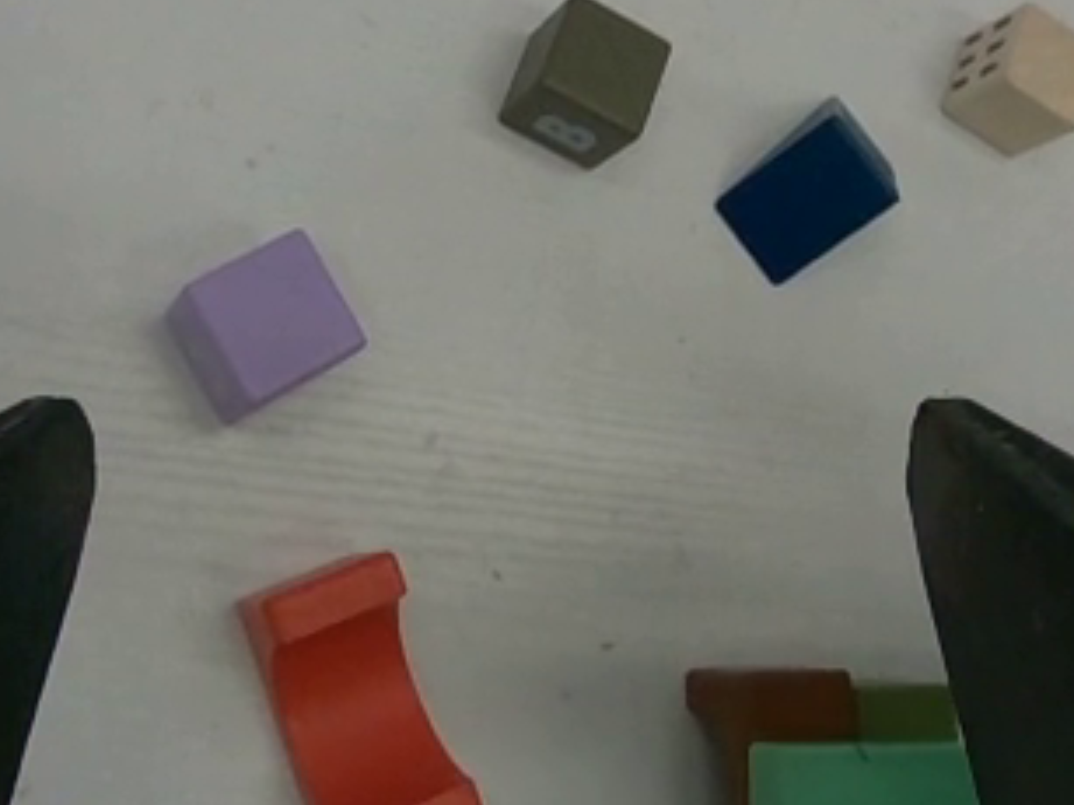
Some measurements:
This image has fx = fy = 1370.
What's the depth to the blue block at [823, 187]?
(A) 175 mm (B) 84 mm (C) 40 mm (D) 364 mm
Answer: D
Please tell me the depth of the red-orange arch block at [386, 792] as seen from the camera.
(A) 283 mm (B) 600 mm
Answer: A
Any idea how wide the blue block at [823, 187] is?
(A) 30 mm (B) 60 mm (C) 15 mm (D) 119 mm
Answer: A
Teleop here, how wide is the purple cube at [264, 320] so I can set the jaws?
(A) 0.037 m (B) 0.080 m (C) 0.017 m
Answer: A
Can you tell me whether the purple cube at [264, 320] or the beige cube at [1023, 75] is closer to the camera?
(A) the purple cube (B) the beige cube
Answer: A
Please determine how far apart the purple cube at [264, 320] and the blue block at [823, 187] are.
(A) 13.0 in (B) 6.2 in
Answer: B
